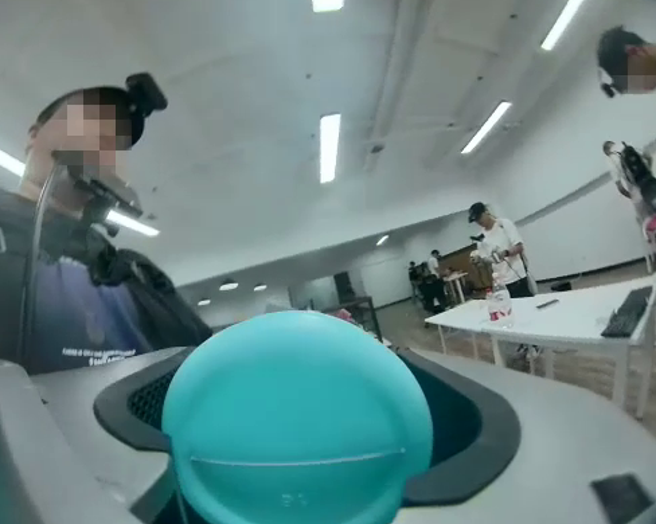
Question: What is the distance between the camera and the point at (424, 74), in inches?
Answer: about 85.0 inches

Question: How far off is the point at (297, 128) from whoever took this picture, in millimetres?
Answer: about 2891 millimetres

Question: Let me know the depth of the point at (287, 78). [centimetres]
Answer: about 201.1 centimetres

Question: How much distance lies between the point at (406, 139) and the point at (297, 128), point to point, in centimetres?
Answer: about 215.8 centimetres

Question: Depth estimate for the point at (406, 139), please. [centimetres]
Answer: about 354.9 centimetres

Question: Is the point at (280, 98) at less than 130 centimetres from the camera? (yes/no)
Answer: no

